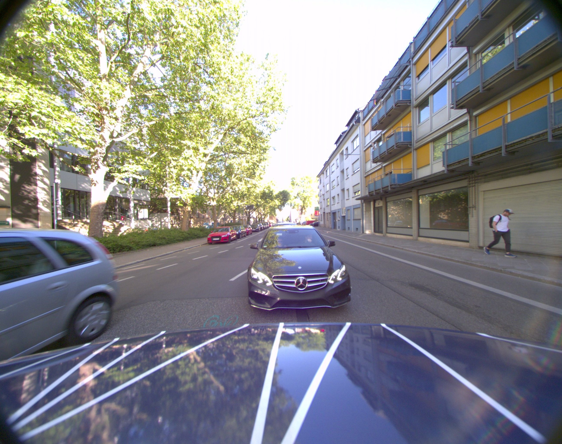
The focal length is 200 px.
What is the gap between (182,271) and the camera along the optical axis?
7.28m

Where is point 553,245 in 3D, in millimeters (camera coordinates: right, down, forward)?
(8873, 678, 6447)

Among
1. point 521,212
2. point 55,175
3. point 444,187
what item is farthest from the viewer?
point 55,175

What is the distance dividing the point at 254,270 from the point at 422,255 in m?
8.91

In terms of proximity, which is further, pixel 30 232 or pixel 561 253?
pixel 30 232

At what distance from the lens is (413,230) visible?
13159 millimetres

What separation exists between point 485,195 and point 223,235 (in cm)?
1564

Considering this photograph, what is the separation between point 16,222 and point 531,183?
26030mm

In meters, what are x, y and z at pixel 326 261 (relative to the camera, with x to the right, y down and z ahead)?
(0.84, 0.71, 3.70)

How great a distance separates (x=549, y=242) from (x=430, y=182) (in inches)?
204

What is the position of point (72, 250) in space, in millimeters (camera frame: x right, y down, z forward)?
(-2891, 358, 2728)

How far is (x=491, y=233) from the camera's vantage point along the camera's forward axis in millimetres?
7416

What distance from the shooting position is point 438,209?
54.9ft

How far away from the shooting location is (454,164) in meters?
8.36

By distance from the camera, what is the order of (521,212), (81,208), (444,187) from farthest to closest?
(81,208)
(444,187)
(521,212)

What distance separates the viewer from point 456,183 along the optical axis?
9.99 meters

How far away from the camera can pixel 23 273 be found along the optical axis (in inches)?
96.1

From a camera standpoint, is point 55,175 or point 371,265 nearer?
point 371,265

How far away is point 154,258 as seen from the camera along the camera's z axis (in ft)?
33.8

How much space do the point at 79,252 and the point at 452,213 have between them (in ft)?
73.1

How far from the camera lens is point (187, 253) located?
12223mm

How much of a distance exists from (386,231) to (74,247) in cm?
1838

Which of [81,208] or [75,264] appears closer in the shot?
[75,264]
